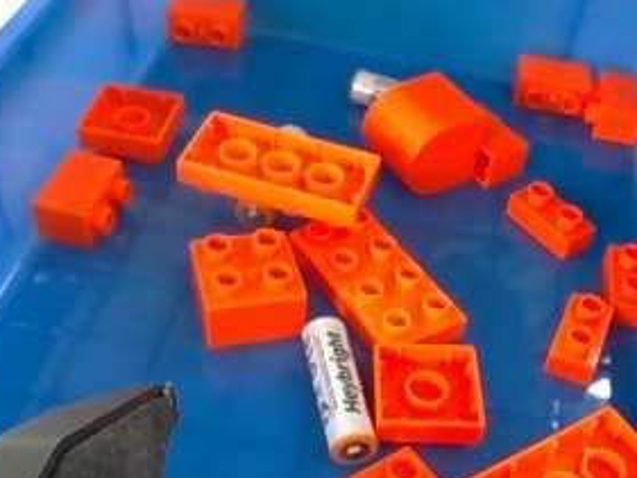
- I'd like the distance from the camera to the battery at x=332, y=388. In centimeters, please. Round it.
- 25 cm
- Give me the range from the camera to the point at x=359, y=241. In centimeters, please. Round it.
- 30 cm
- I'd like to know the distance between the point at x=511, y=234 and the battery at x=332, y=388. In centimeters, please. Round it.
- 10 cm
